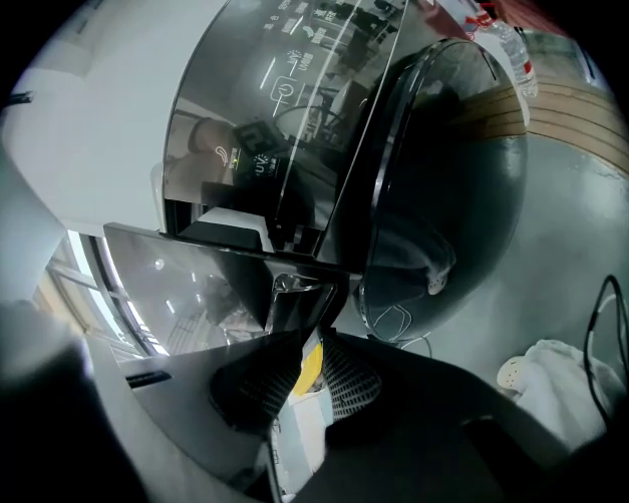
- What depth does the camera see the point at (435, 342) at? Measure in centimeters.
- Around 49.8 cm.
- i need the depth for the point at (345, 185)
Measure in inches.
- That's 4.6 in.
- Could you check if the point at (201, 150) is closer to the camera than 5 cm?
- no
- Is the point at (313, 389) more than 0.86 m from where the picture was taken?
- no
